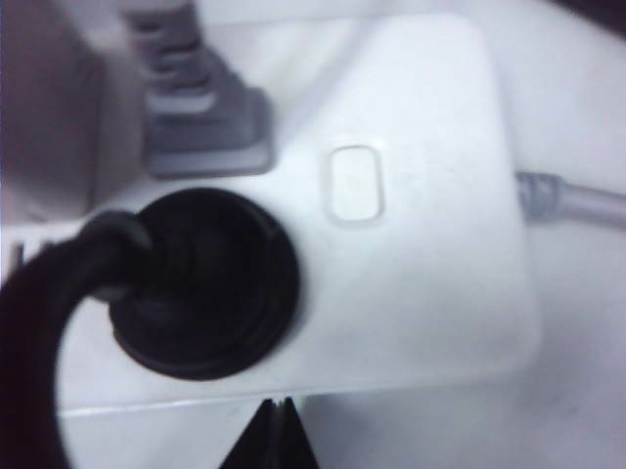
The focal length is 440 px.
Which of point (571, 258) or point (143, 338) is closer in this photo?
point (143, 338)

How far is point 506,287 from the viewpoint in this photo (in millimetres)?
110

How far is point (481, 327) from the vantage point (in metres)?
0.108

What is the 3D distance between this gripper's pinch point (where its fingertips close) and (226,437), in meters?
0.027

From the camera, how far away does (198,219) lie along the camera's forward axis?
101 millimetres

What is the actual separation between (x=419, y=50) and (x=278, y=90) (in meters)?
0.041

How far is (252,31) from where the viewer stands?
4.94 inches

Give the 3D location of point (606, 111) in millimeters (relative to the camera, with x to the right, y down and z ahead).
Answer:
(90, -38, 139)

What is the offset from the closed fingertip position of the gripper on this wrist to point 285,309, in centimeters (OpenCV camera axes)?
(0.1, -1.9, 0.8)

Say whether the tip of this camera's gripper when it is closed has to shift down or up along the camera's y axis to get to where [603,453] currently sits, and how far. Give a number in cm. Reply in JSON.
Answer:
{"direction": "down", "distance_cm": 2.0}

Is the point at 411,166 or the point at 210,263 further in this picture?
the point at 411,166

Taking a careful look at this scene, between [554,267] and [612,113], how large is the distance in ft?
0.181

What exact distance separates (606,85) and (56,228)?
0.167 m

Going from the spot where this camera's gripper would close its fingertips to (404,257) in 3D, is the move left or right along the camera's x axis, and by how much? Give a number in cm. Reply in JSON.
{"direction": "right", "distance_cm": 3.0}

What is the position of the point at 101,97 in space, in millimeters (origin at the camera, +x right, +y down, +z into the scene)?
(-59, -37, 120)

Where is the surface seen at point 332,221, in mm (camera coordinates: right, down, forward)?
(3, -3, 114)

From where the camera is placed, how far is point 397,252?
112 millimetres

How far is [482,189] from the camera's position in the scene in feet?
0.380

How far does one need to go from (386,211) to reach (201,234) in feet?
0.153

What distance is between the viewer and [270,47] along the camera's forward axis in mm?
125

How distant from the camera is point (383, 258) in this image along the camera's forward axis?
11.2 centimetres

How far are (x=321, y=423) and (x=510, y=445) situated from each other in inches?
1.92

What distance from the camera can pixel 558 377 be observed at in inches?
4.68
